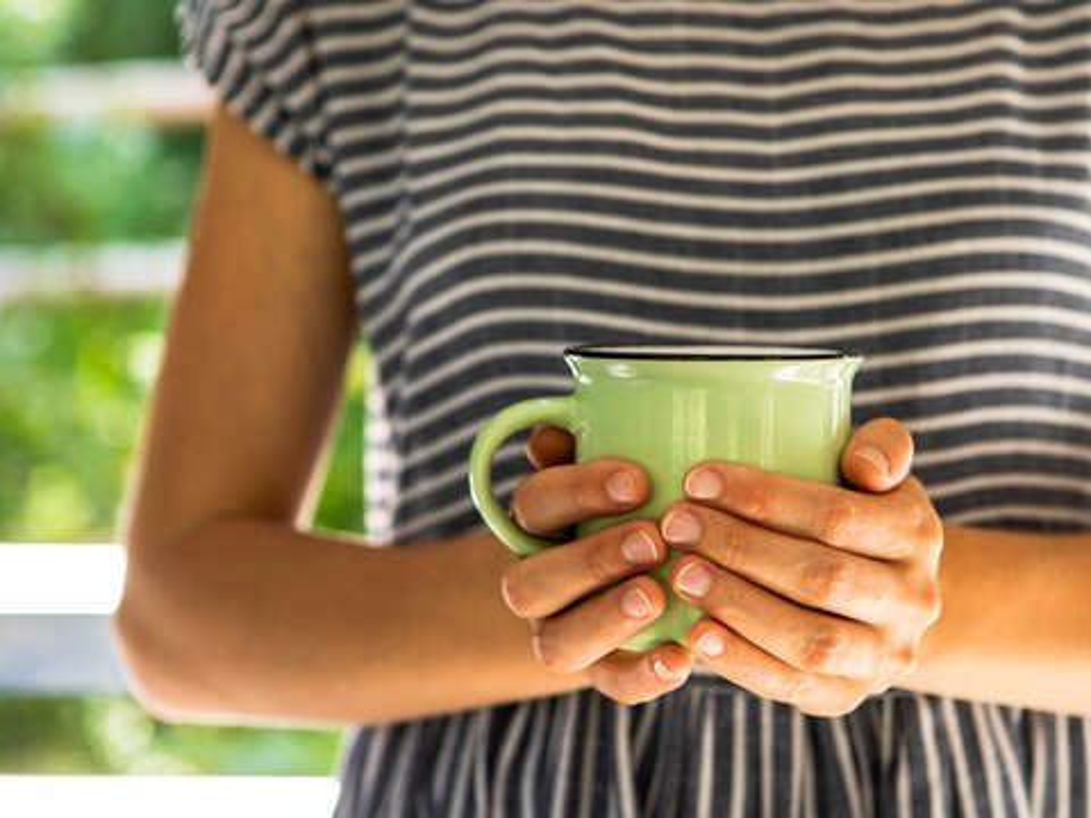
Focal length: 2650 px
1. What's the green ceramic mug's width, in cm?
8.7 centimeters
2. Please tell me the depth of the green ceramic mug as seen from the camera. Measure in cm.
77.7 centimeters
